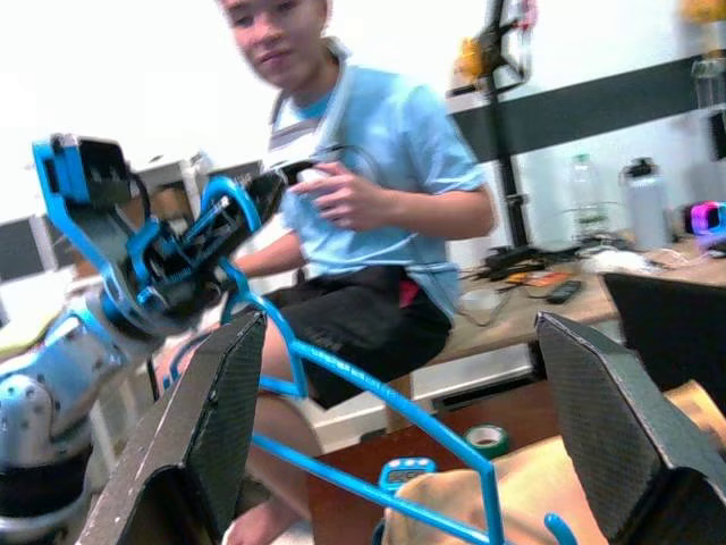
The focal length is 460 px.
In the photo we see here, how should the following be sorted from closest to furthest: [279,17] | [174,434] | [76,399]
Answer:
[174,434] < [76,399] < [279,17]

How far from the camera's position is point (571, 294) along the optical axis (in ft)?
3.26

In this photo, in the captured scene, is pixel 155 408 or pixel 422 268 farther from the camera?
pixel 422 268

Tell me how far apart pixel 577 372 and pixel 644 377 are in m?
0.01

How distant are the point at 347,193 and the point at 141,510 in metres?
0.68

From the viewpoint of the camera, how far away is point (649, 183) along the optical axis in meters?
1.16

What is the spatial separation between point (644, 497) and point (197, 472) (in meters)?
0.07

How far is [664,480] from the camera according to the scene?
0.215 feet

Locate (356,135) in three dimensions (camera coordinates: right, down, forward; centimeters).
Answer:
(-1.3, -24.9, 88.5)

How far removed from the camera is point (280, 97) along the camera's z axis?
94.0cm

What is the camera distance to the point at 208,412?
0.239ft

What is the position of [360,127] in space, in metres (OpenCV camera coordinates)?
(-0.006, -0.263, 0.883)

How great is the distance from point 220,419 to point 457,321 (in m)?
0.96

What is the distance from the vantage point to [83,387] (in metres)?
0.29

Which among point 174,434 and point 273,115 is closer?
point 174,434

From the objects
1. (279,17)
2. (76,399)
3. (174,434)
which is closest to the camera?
(174,434)

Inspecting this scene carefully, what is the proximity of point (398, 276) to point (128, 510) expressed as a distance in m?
0.84

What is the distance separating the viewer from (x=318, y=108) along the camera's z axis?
894 mm

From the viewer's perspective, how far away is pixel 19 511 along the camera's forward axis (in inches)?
10.89

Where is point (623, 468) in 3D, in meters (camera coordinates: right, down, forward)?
(0.043, 0.033, 0.075)

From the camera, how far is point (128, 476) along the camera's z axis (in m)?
0.06

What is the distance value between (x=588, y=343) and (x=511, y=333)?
2.856 ft

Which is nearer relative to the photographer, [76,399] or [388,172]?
[76,399]
